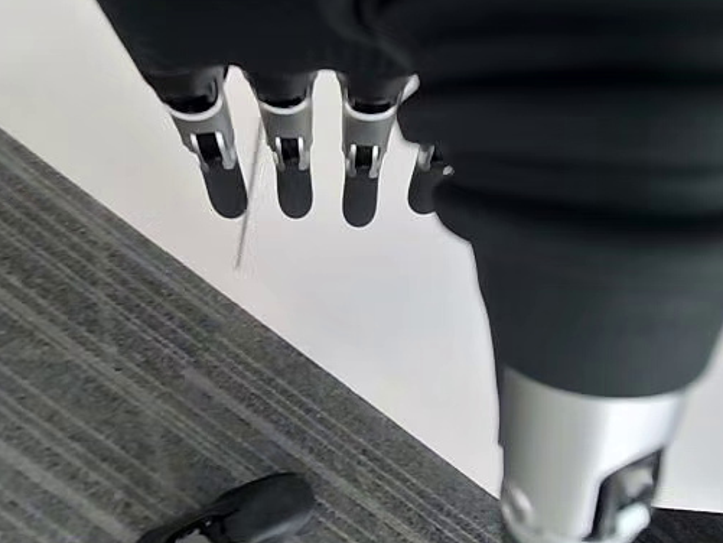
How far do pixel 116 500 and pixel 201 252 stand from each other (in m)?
0.273

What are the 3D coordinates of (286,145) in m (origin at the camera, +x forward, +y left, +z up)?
(0.162, 0.027, 0.044)

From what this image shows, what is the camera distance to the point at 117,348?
50.3 centimetres

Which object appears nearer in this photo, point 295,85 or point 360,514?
point 295,85

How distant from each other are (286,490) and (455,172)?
20.08 inches

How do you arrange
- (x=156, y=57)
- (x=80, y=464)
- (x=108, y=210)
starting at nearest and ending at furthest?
(x=156, y=57) → (x=80, y=464) → (x=108, y=210)

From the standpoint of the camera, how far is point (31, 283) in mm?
504

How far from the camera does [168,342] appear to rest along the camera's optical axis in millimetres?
521

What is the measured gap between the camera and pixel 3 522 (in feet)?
1.364

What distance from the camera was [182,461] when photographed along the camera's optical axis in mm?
479

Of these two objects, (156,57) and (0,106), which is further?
(0,106)

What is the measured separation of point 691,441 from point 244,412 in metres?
0.423

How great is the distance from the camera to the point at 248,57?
0.257 feet

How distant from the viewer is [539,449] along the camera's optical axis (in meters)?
0.061

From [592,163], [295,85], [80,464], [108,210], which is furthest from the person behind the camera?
[108,210]

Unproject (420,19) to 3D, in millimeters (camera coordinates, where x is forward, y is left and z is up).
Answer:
(55, -7, 29)

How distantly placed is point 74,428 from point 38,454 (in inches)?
1.51

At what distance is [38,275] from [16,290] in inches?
1.05

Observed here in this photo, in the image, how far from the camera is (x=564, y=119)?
48 millimetres

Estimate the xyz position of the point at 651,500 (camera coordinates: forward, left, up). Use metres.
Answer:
(0.060, -0.039, -0.031)

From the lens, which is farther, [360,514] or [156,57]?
[360,514]

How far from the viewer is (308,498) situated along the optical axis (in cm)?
49.7

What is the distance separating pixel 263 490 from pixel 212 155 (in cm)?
44.3
